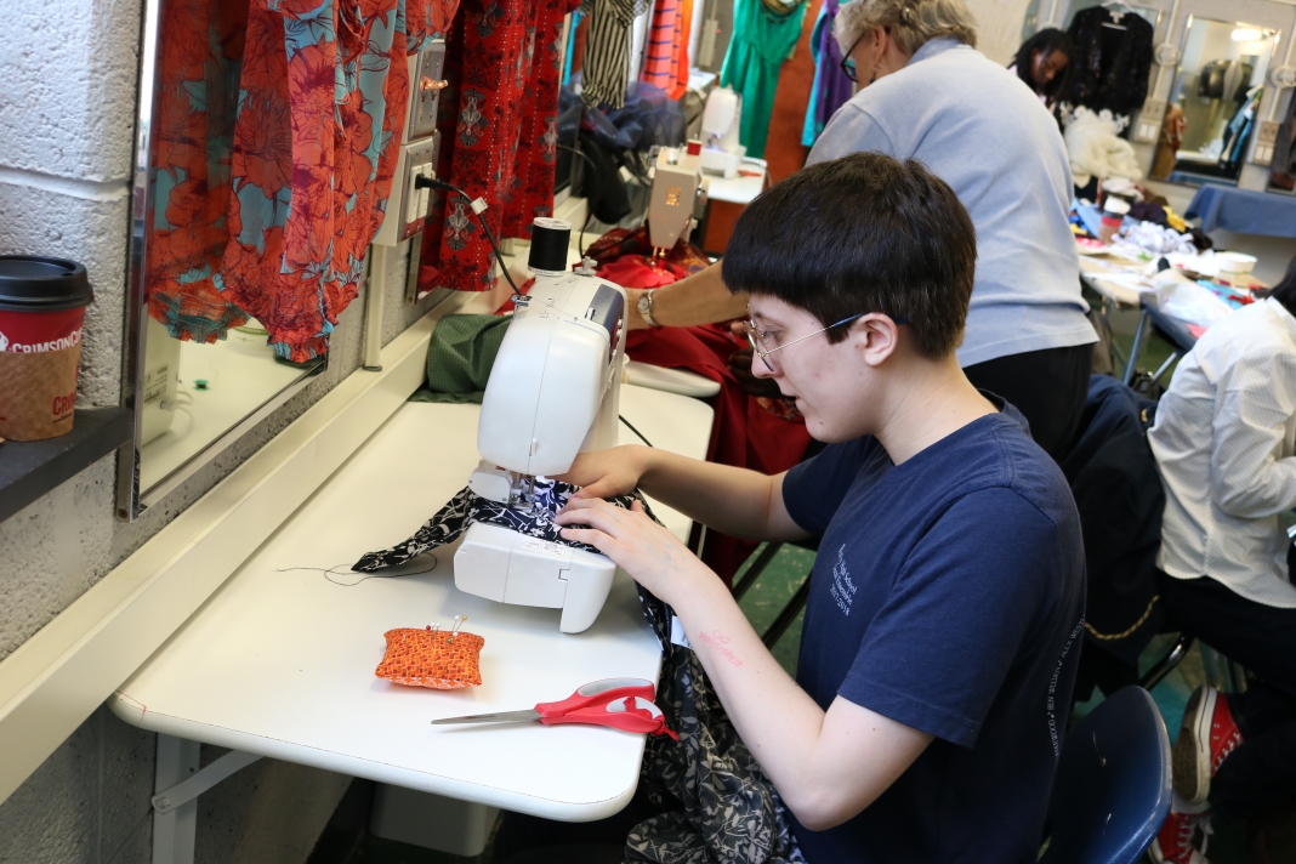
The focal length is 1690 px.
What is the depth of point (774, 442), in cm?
246.5
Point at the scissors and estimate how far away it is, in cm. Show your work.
Location: (592, 709)
Edges: (432, 722), (660, 709)
Apparent span = sqrt((660 - 432)^2 + (722 - 709)^2) = 228 px
True span ≈ 20.6 cm
Distance = focal length * true span / apparent span = 1690 * 20.6 / 228 = 152.7 cm
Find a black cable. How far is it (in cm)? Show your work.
Location: (482, 222)
Edges: (422, 176), (521, 294)
Apparent span = sqrt((521 - 422)^2 + (294 - 176)^2) = 154 px
True span ≈ 18.2 cm
Distance = focal length * true span / apparent span = 1690 * 18.2 / 154 = 199.7 cm
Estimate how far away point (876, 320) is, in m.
1.468
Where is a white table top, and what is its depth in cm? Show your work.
Location: (331, 638)
Edges: (109, 702), (637, 613)
Apparent span = sqrt((637 - 109)^2 + (702 - 613)^2) = 535 px
True span ≈ 49.7 cm
Distance = focal length * true span / apparent span = 1690 * 49.7 / 535 = 157.0 cm
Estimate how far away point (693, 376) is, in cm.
239.4
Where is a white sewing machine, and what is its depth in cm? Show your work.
Location: (545, 433)
Edges: (526, 603), (568, 227)
Apparent span = sqrt((568 - 526)^2 + (603 - 227)^2) = 378 px
True span ≈ 36.3 cm
Distance = focal length * true span / apparent span = 1690 * 36.3 / 378 = 162.3 cm
